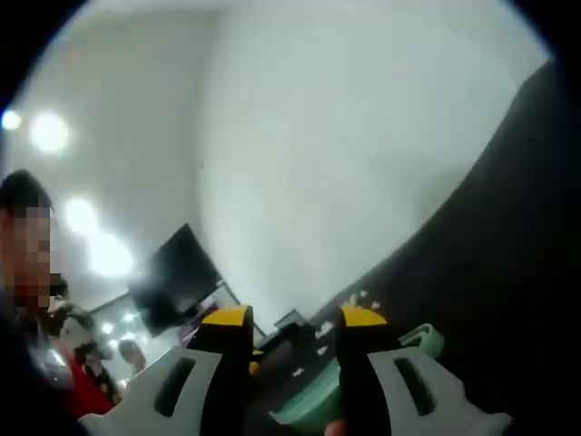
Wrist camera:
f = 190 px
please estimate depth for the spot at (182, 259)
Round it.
approximately 0.85 m
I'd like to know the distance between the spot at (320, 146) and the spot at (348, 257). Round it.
approximately 0.47 m
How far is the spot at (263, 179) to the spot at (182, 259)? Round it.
approximately 0.59 m
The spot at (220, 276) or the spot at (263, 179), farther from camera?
the spot at (263, 179)
